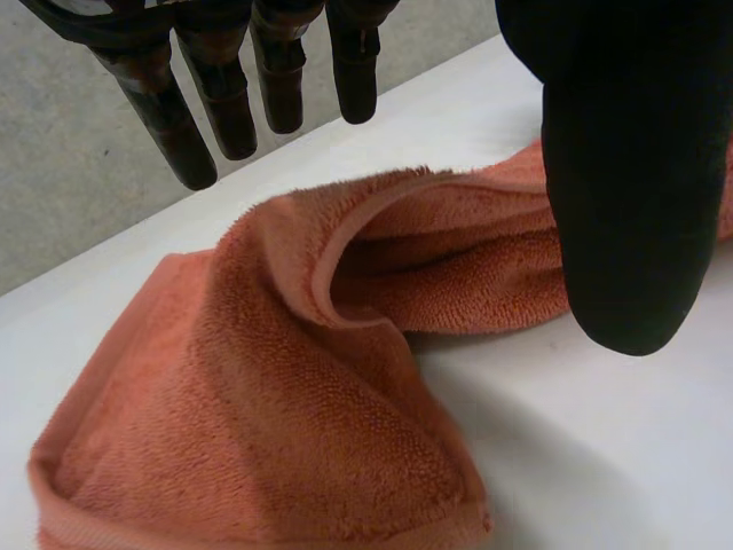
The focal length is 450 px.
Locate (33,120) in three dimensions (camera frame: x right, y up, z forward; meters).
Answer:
(-0.413, 0.195, 0.551)

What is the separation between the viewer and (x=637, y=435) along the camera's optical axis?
219mm

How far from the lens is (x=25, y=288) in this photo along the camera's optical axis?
0.583 meters

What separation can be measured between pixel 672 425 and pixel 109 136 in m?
0.671

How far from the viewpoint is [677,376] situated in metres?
0.234

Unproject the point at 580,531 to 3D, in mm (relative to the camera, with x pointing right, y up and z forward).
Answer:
(94, -112, 197)

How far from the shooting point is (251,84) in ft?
2.122

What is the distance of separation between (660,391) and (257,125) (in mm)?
615

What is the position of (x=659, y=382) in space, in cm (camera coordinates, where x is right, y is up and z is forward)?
(15.3, -5.4, 23.5)

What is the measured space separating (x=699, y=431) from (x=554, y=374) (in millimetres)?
70

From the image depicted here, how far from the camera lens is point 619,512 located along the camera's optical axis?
19.8 centimetres

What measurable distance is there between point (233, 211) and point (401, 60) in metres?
0.405

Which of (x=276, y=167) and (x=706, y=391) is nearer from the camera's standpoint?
(x=706, y=391)

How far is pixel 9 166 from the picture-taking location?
1.820 ft

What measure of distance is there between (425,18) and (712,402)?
2.366ft

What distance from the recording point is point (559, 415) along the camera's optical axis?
0.239 m

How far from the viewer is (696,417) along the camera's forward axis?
0.216m

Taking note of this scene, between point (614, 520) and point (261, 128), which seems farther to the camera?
point (261, 128)

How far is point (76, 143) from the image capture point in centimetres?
57.7

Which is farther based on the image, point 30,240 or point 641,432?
point 30,240

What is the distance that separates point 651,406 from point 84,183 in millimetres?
668
